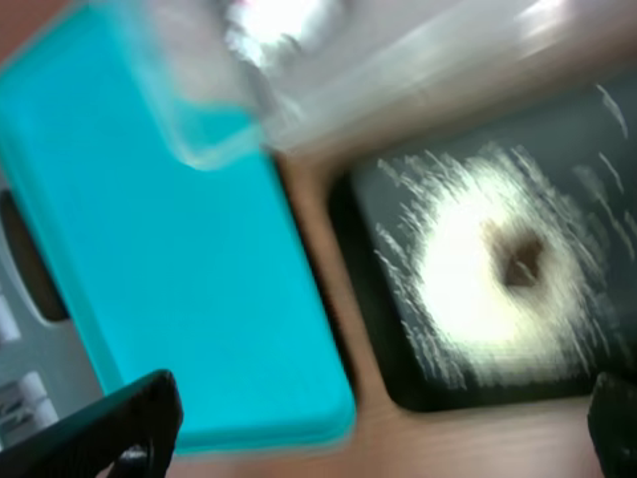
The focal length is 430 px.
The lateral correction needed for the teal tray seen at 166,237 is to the left.
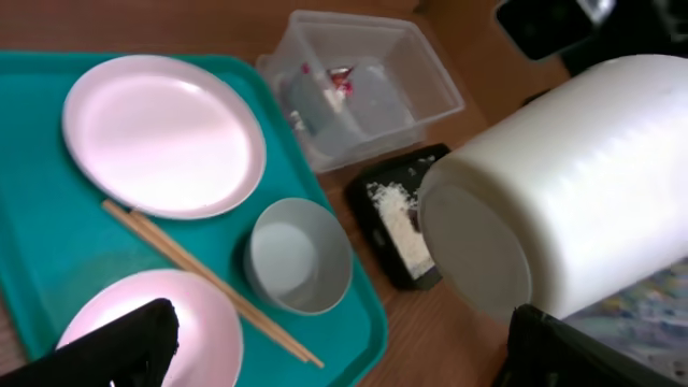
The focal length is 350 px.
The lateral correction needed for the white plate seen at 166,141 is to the left.
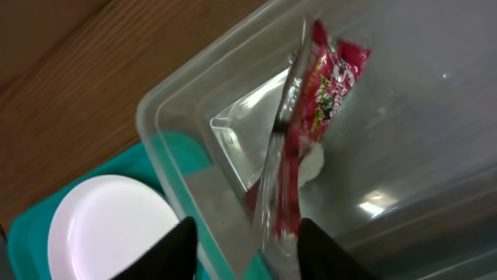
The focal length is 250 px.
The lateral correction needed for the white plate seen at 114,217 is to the left.
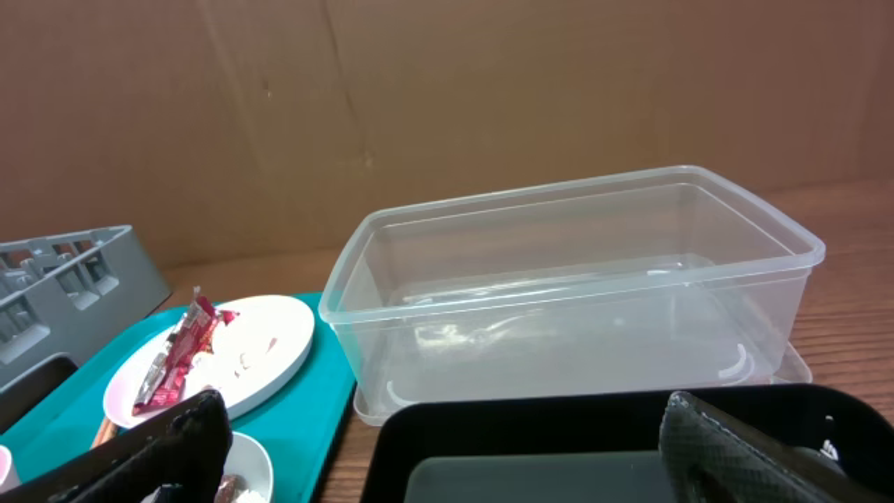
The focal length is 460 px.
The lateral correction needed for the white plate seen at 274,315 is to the left.
